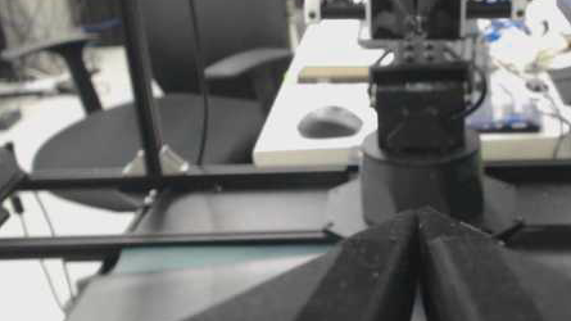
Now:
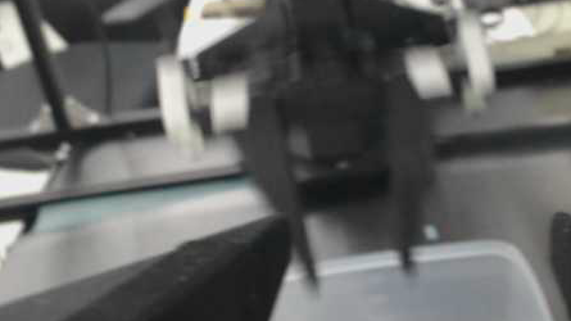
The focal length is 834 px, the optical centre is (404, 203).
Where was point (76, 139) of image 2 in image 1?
[165, 186]
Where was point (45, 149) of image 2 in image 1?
[133, 192]
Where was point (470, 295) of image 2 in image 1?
out of view
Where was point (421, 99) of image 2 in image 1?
moved
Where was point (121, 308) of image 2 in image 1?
on the gripper
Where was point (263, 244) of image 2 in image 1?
on the gripper
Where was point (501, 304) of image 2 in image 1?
out of view
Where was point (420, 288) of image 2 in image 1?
out of view
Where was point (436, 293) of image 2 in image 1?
out of view
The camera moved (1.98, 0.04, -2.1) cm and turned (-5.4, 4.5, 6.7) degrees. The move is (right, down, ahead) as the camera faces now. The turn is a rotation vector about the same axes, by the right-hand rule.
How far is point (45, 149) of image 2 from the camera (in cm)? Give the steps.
In image 1: (133, 192)
Lens distortion: small
Corrected for the turn = (133, 192) rotated by (5.4, -4.5, -6.7) degrees = (53, 148)
Shift in x = 53 - 45 = 8 px, too small to triangulate
Depth by eye ~ 89.0 cm
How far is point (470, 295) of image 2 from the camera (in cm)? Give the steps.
In image 1: out of view, so can't triangulate
Depth by eye ~ 55.7 cm
